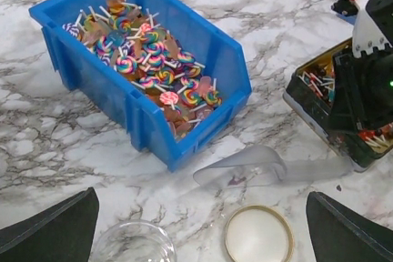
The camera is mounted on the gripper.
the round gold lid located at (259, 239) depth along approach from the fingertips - 12cm.
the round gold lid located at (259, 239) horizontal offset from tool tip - Right 6cm.
